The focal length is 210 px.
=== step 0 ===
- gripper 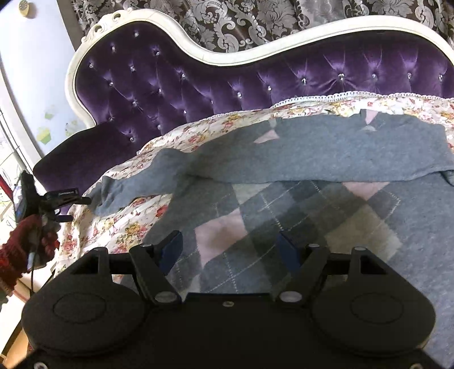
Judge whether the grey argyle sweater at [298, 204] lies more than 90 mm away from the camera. Yes.
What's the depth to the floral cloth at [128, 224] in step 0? 311 mm.
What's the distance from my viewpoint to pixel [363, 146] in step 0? 237 mm.
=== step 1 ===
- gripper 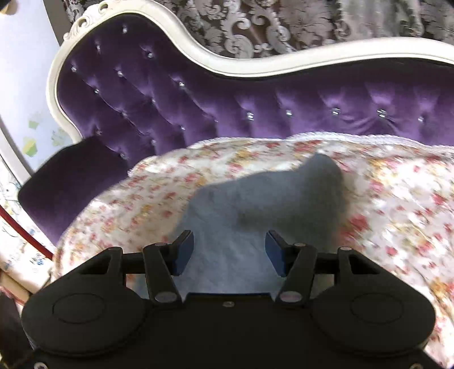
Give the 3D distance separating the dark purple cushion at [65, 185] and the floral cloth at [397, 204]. 711 mm.
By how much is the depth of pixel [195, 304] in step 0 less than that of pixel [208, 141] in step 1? 449 mm.
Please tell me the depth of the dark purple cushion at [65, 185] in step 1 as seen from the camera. 454 mm.
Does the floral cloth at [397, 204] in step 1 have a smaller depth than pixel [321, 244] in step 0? No.
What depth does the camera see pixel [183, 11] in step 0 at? 506 mm.
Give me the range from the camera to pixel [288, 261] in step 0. 105 mm.
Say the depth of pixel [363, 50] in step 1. 256 mm.
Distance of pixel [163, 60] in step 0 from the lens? 549 mm.
